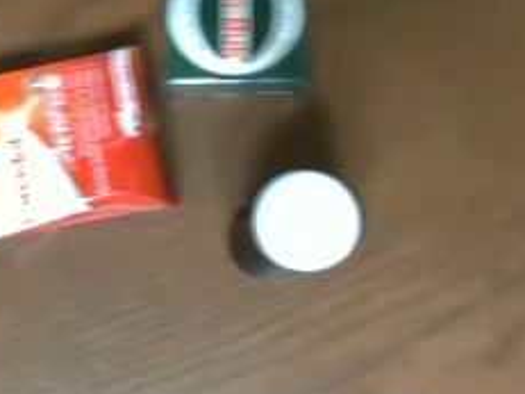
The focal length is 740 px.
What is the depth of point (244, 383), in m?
0.32
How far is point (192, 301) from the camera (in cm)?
33.1
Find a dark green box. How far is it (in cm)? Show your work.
Position in the image: (237, 17)
Edge pixels: (164, 19), (307, 19)
Apparent size = 307 - 164 = 143 px
True size ≈ 6.1 cm
Distance from the camera = focal length × true size / apparent size = 740 × 6.1 / 143 = 31.6 cm
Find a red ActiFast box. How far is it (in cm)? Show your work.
Position in the image: (60, 144)
Edge pixels: (40, 66), (70, 225)
Apparent size = √((70 - 40)² + (225 - 66)²) = 162 px
True size ≈ 7.0 cm
Distance from the camera = focal length × true size / apparent size = 740 × 7.0 / 162 = 32.0 cm
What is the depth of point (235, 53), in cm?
31.5
